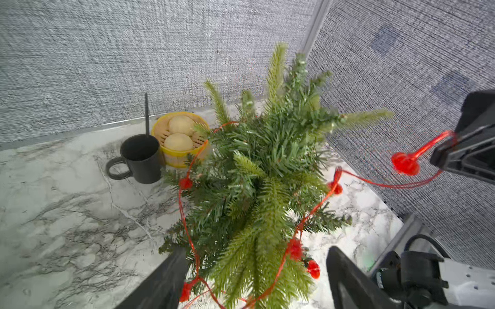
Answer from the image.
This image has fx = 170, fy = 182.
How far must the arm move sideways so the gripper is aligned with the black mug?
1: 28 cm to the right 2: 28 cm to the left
2

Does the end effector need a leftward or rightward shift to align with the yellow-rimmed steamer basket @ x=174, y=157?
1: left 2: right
1

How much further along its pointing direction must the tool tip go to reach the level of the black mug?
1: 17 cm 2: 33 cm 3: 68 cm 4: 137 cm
2

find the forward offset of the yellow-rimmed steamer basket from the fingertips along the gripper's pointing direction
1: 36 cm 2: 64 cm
1

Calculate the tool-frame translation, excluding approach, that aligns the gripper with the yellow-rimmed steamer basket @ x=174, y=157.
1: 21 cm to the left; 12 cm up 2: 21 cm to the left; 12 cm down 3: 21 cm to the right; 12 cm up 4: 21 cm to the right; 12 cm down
2

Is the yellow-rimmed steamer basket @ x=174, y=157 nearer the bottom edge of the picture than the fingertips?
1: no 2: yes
1

